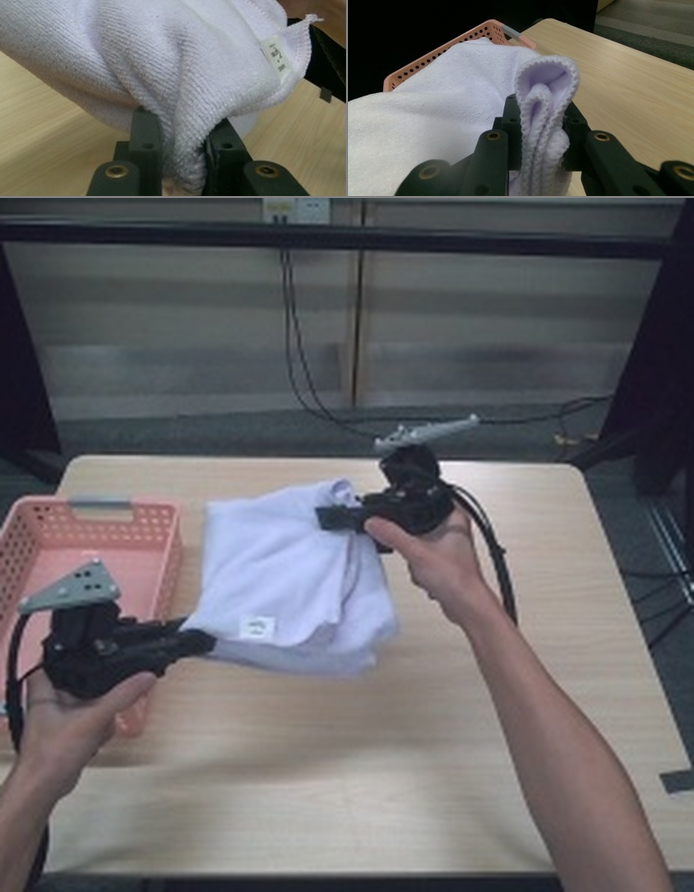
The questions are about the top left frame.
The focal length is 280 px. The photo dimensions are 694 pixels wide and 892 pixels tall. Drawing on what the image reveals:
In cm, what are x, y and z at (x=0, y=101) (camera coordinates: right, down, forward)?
(-19.2, 0.3, 29.9)

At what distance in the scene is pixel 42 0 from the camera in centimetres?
9.7

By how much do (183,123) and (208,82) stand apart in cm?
1.5

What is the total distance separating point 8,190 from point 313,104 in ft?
1.583

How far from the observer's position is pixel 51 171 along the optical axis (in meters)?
0.260

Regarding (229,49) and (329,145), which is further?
(329,145)

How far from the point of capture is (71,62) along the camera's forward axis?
0.312 ft

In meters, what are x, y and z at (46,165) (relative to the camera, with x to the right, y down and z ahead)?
(-0.123, 0.065, 0.262)

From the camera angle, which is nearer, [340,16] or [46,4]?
[46,4]

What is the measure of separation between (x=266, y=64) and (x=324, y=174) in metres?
0.334

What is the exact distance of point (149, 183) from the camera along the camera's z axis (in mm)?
78

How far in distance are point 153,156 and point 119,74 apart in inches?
1.31

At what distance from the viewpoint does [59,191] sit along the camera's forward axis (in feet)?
0.815

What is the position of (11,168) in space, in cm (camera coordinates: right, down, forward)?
(-15.1, 6.5, 24.9)

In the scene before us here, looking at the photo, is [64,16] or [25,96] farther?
[25,96]

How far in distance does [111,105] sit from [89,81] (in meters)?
0.020

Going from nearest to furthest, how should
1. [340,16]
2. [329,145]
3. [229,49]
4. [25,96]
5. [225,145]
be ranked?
1. [225,145]
2. [229,49]
3. [340,16]
4. [25,96]
5. [329,145]

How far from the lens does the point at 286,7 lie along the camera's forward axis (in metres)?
0.269

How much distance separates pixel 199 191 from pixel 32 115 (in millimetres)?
265

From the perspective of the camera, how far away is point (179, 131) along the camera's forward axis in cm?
9.2

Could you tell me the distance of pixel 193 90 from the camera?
0.304 feet

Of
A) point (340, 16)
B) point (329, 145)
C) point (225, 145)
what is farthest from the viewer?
point (329, 145)

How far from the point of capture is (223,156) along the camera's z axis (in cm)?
8.0
